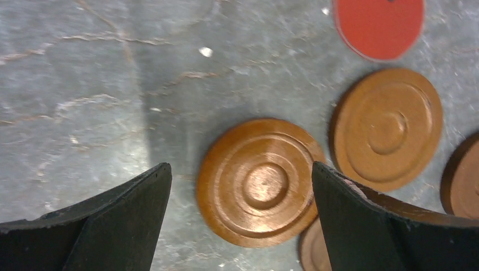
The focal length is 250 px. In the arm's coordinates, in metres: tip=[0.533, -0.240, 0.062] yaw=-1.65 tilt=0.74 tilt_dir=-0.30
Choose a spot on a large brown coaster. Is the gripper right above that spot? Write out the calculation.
Large brown coaster: at (460, 184)
Going straight down, the gripper lands at: (231, 153)
Offset right in the image ≈ 0.232 m
Offset up in the image ≈ -0.045 m
Image right, in the arm's axes = (cos(yaw), sin(yaw)) = (cos(-1.65), sin(-1.65)) = (-0.079, -0.997)
Image up, in the arm's axes = (-sin(yaw), cos(yaw)) = (0.997, -0.079)
Move = offset right × image right + offset up × image up = 0.232 × (-0.079, -0.997) + (-0.045) × (0.997, -0.079) = (-0.063, -0.228) m
Target = tip + move = (0.533, -0.240) + (-0.063, -0.228) = (0.470, -0.468) m
Length of the move = √((-0.063)² + (-0.228)²) = 0.237 m
Lined up (within 0.02 m)? 0.237 ≥ 0.02, so no
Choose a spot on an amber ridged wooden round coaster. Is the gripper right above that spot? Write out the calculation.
Amber ridged wooden round coaster: at (258, 209)
Going straight down, the gripper lands at: (231, 153)
Offset right in the image ≈ 0.023 m
Offset up in the image ≈ -0.049 m
Image right, in the arm's axes = (cos(yaw), sin(yaw)) = (cos(-1.65), sin(-1.65)) = (-0.079, -0.997)
Image up, in the arm's axes = (-sin(yaw), cos(yaw)) = (0.997, -0.079)
Move = offset right × image right + offset up × image up = 0.023 × (-0.079, -0.997) + (-0.049) × (0.997, -0.079) = (-0.051, -0.019) m
Target = tip + move = (0.533, -0.240) + (-0.051, -0.019) = (0.482, -0.259) m
Length of the move = √((-0.051)² + (-0.019)²) = 0.054 m
Lined up (within 0.02 m)? 0.054 ≥ 0.02, so no
